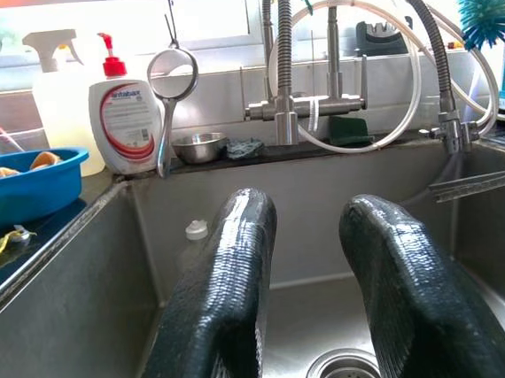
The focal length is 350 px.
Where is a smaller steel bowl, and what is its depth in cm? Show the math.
Pixel: (198, 148)
Endpoints: (174, 151), (225, 146)
Apparent span = sqrt((225 - 174)**2 + (151 - 146)**2) = 51 px
Physical span ~ 7.5 cm
Distance from the camera = focal length * physical span / apparent span = 350 * 7.5 / 51 = 51.5 cm
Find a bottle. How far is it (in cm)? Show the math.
Pixel: (122, 104)
Endpoints: (119, 58), (131, 173)
Apparent span = sqrt((131 - 119)**2 + (173 - 58)**2) = 116 px
Physical span ~ 15.8 cm
Distance from the camera = focal length * physical span / apparent span = 350 * 15.8 / 116 = 47.7 cm
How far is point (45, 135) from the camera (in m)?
0.501
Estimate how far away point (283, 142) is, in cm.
35.3
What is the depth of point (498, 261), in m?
0.510
